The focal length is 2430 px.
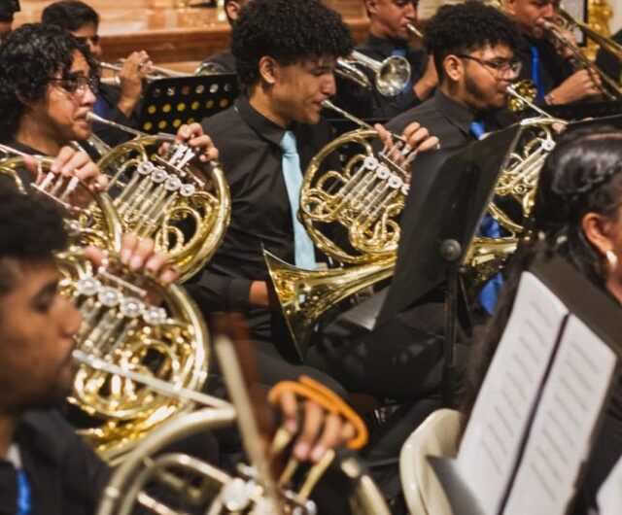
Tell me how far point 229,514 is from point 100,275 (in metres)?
1.33

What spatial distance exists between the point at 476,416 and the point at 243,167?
3.12 meters

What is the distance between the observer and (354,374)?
6145 mm

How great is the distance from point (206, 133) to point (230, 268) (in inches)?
16.8

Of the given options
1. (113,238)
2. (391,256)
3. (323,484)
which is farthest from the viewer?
(391,256)

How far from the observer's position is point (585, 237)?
429cm

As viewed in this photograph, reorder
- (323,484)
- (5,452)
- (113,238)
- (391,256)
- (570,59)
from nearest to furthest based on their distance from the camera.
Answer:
(5,452) → (323,484) → (113,238) → (391,256) → (570,59)

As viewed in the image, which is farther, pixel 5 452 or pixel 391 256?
pixel 391 256

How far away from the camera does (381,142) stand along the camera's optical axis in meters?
7.27

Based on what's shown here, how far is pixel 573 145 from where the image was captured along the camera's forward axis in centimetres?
441

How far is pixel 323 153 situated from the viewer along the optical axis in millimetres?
6895

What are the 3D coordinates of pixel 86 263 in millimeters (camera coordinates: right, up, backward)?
(-422, -12, -4582)

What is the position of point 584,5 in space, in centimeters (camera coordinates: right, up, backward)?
(143, 132, -1269)

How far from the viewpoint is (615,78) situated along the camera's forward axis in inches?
412

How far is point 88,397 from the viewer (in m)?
4.45

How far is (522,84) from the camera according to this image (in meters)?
9.62

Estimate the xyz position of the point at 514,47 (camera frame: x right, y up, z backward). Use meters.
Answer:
(0.69, 0.72, -8.28)

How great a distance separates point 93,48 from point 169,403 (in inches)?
209

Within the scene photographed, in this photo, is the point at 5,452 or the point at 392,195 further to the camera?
the point at 392,195

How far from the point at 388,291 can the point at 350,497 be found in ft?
6.30

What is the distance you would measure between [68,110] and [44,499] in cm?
320

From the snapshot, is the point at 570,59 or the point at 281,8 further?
the point at 570,59

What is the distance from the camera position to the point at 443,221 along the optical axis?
531 centimetres
